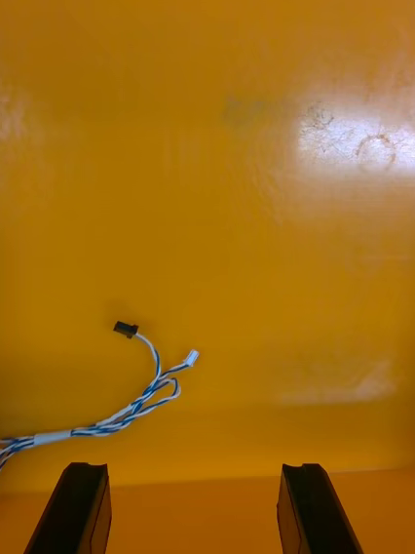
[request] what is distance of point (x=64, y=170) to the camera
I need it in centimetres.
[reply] 18
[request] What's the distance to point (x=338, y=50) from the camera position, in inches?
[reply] 7
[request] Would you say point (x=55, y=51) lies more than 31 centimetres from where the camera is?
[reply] No.
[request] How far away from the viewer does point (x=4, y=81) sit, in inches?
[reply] 6
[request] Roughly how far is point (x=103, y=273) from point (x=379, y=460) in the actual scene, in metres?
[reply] 0.20
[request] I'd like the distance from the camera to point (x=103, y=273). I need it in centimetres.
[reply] 19
